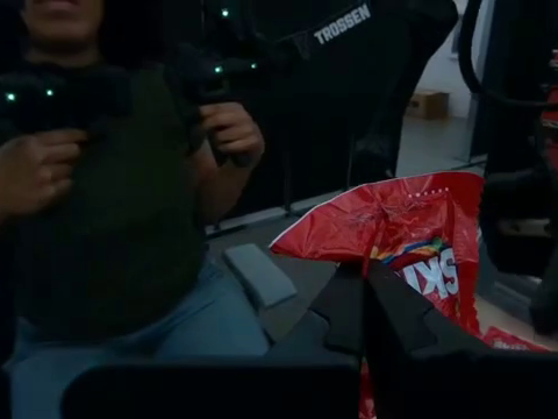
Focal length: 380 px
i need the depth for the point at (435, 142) About 3912 mm
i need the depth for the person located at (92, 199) About 600 mm
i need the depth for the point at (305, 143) About 2715 mm
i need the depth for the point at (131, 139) About 625 mm
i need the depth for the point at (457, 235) About 115 mm
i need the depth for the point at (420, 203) About 115 mm
